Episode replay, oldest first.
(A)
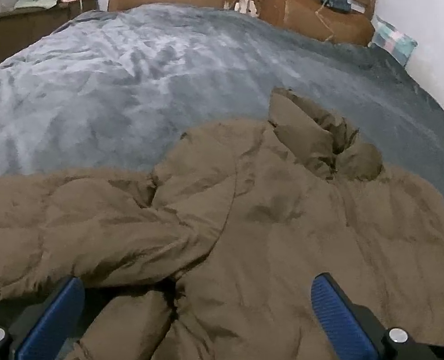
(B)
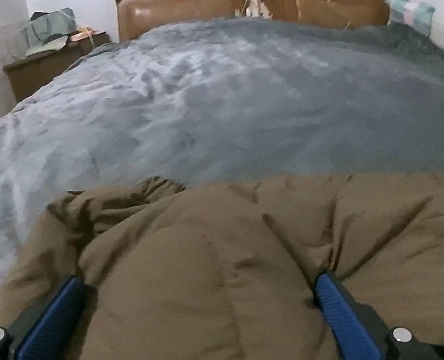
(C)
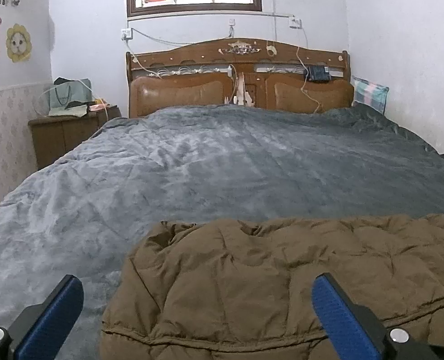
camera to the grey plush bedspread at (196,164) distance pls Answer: Estimated at 89.4 centimetres.
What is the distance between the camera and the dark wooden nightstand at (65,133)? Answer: It's roughly 174.4 centimetres from the lens.
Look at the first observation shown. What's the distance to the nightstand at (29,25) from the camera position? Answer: I'd estimate 114.8 centimetres.
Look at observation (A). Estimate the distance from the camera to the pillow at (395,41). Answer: 130.9 centimetres, roughly.
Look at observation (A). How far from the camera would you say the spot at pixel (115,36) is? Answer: Its depth is about 86.0 centimetres.
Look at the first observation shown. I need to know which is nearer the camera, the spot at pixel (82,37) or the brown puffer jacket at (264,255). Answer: The brown puffer jacket at (264,255), by the look of it.
